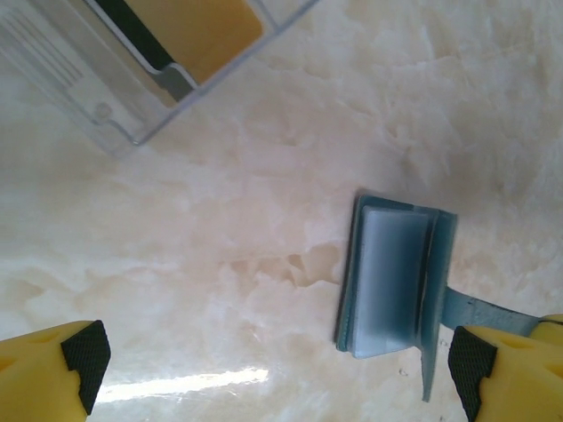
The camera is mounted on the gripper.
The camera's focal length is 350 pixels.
In camera coordinates, the spot at pixel x=427, y=341 has a depth of 235 mm.
The estimated depth of the card holder located at x=393, y=282 from the camera is 237 mm.
Taking depth into account, the card holder located at x=393, y=282 and the orange-yellow credit card located at x=197, y=33 are 192 mm apart.
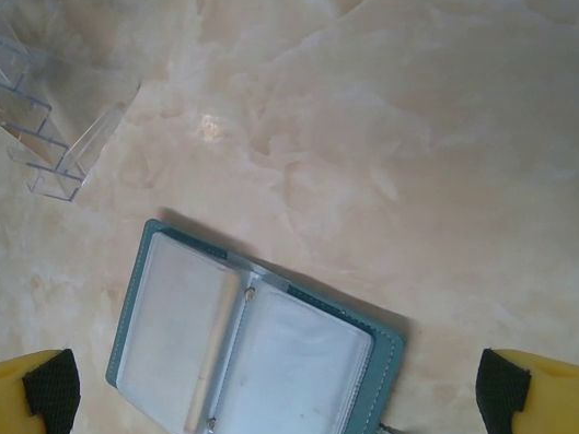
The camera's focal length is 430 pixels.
In camera coordinates, the cream marbled tabletop located at x=418, y=106 has a depth of 180 mm.
The estimated depth of the spot at pixel x=539, y=283 from the camera is 155 mm.
Taking depth into account, the cream marbled tabletop located at x=418, y=106 and the spot at pixel x=106, y=258 are 215 mm apart.
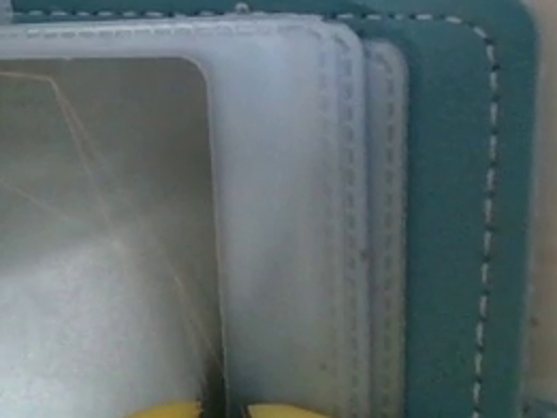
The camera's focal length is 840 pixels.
In camera coordinates, the silver-grey plastic credit card located at x=56, y=244 has a depth of 93 mm.
The estimated depth of the flat teal-blue bifold card holder located at x=494, y=222 from the camera is 79 mm.
Taking depth into account, the silver-grey plastic credit card located at x=56, y=244 and the flat teal-blue bifold card holder located at x=494, y=222 are 47 mm apart.
